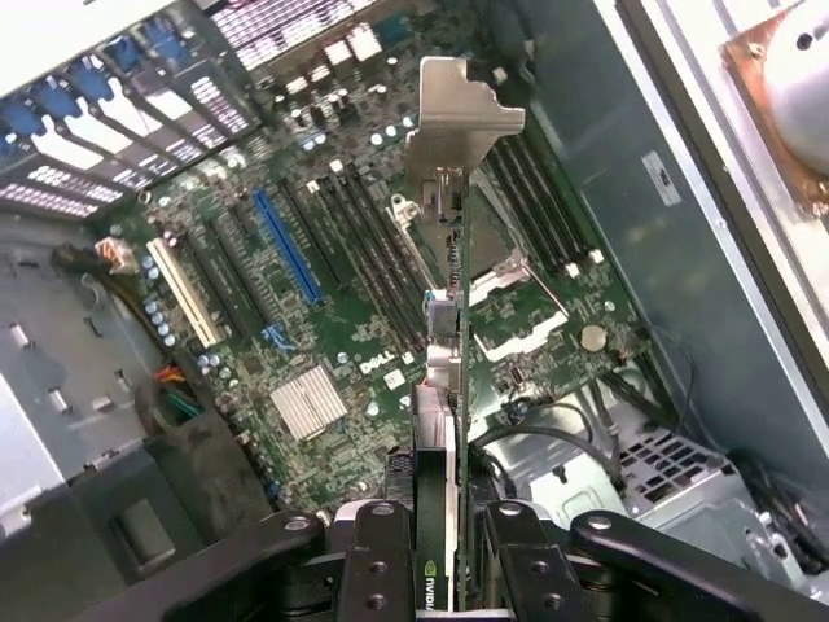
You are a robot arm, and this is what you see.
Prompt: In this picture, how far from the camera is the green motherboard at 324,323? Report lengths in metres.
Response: Roughly 0.380 metres.

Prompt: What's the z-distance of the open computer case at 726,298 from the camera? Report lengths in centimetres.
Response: Roughly 25.8 centimetres.

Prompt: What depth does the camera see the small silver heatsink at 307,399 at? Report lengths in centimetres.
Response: Roughly 37.5 centimetres.

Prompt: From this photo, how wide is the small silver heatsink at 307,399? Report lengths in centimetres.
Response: Roughly 4.5 centimetres.

